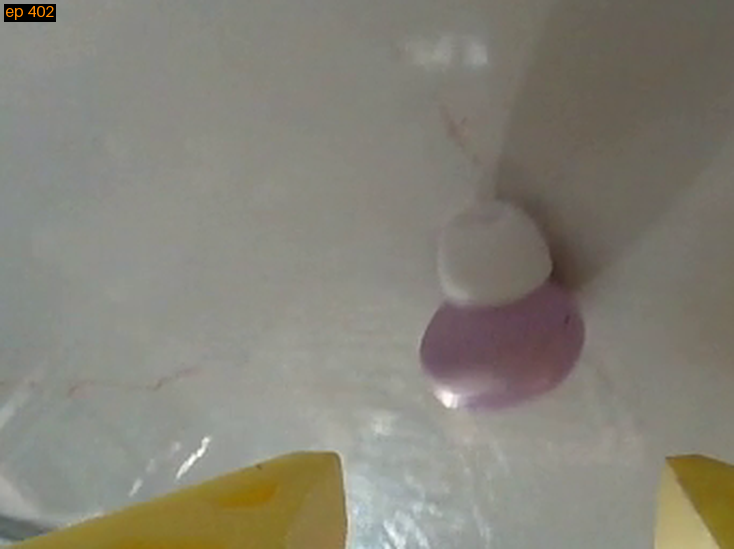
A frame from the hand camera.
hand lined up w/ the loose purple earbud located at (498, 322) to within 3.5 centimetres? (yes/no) yes
